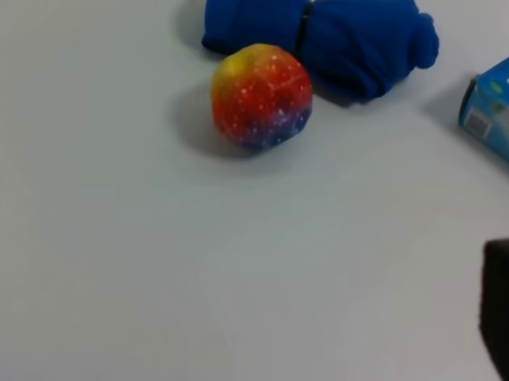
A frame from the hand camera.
Ignore everything else; how wide is the ball? Measure in inches. It's about 2.4 inches across.
Please give distance of the cloth at (318, 34) from the ball at (261, 97). Measure in inches. Somewhere around 3.0 inches.
